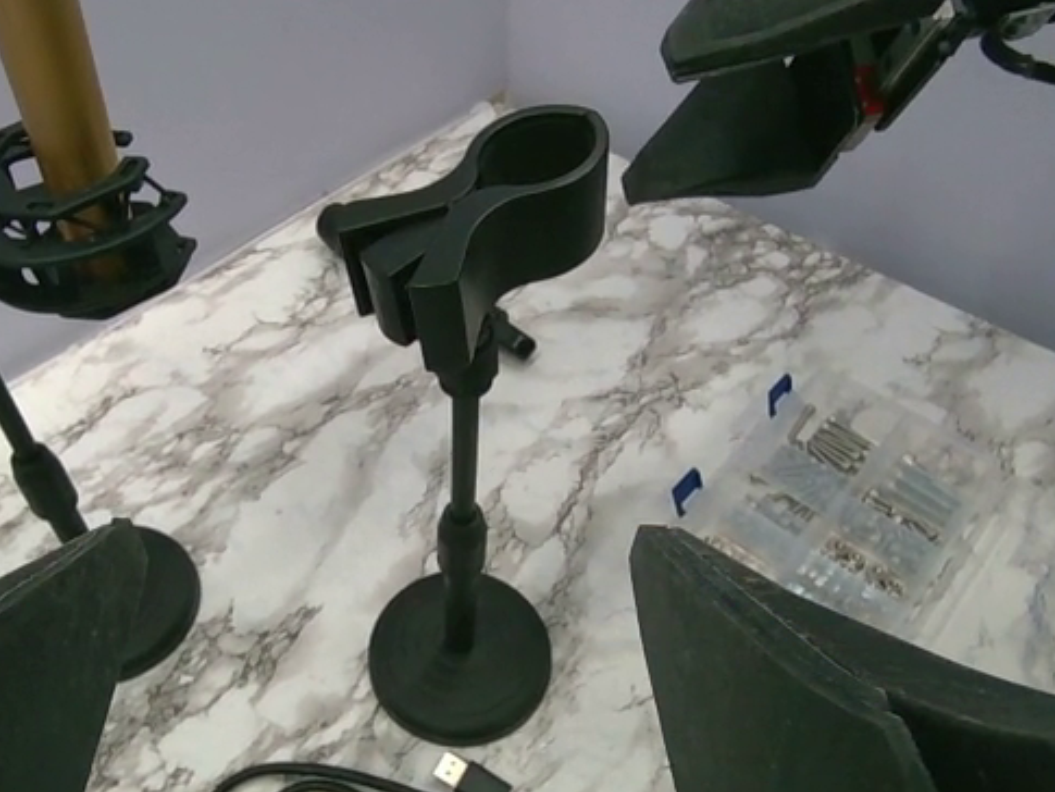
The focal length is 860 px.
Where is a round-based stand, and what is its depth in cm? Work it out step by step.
Pixel: (453, 699)
Edges: (368, 660), (549, 660)
Span in the image = 549 - 368 = 181 px
Actual span ≈ 10.7 cm
Distance = focal length × actual span / span in the image = 860 × 10.7 / 181 = 50.8 cm
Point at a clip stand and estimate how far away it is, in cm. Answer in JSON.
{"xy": [38, 270], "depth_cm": 33.9}
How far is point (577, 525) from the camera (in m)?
0.578
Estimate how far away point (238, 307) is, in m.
0.731
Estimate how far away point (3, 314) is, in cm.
65.6
